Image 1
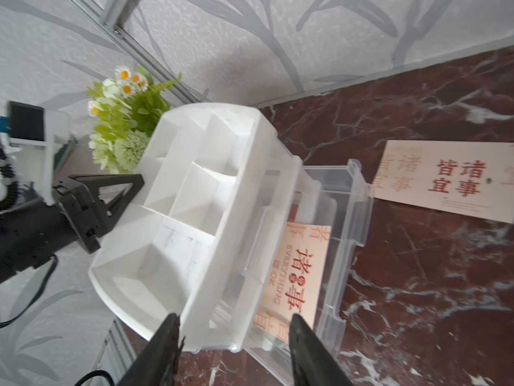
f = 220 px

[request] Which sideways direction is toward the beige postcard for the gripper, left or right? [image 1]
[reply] right
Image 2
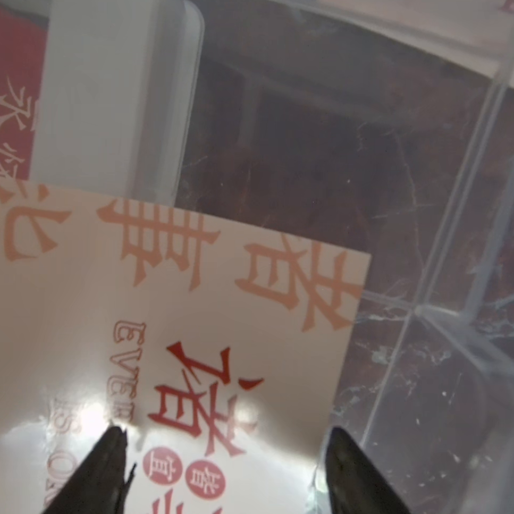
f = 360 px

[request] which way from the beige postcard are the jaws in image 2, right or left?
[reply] right
